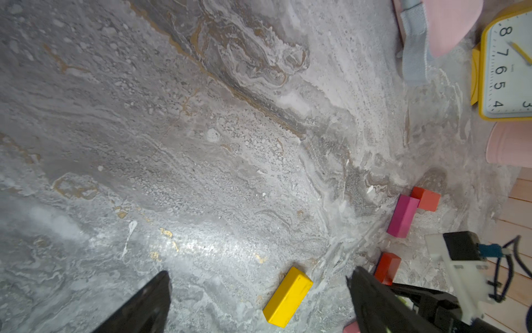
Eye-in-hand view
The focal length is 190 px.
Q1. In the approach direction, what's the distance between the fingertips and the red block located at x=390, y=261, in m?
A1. 0.13

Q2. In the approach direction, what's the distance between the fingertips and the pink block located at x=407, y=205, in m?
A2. 0.16

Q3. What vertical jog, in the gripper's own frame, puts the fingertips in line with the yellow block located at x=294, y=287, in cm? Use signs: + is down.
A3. 11

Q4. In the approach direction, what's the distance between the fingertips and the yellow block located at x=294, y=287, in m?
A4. 0.07

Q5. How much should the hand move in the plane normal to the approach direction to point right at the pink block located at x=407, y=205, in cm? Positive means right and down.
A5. [21, 8]

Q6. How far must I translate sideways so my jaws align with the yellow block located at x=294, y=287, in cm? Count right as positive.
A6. 4

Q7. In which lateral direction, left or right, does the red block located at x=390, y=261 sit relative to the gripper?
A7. right

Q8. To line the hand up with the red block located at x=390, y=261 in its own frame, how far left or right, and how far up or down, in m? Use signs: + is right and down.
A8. [0.20, 0.16]

